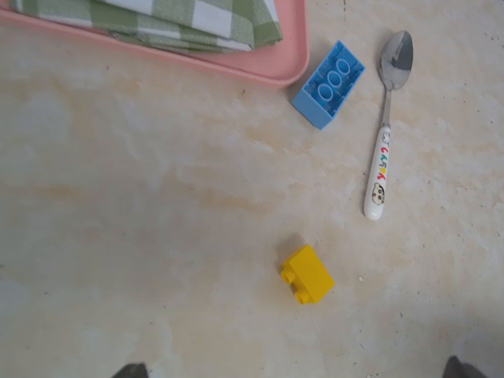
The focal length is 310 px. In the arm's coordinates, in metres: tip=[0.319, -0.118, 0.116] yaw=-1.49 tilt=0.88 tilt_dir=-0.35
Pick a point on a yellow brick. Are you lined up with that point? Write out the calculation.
Yellow brick: at (307, 275)
Spot straight below the gripper: (208, 339)
Error right in the image: about 0.059 m
Error up in the image: about 0.034 m
Image right, in the arm's axes = (cos(yaw), sin(yaw)) = (cos(-1.49), sin(-1.49)) = (0.081, -0.997)
Image up, in the arm's axes = (-sin(yaw), cos(yaw)) = (0.997, 0.081)
Move = error right * image right + error up * image up = 0.059 * (0.081, -0.997) + 0.034 * (0.997, 0.081) = (0.039, -0.056) m
New position = tip + move = (0.319, -0.118) + (0.039, -0.056) = (0.358, -0.174) m
Length of the move = sqrt(0.039^2 + (-0.056)^2) = 0.068 m
Lined up (within 0.02 m)? 0.068 >= 0.02, so no
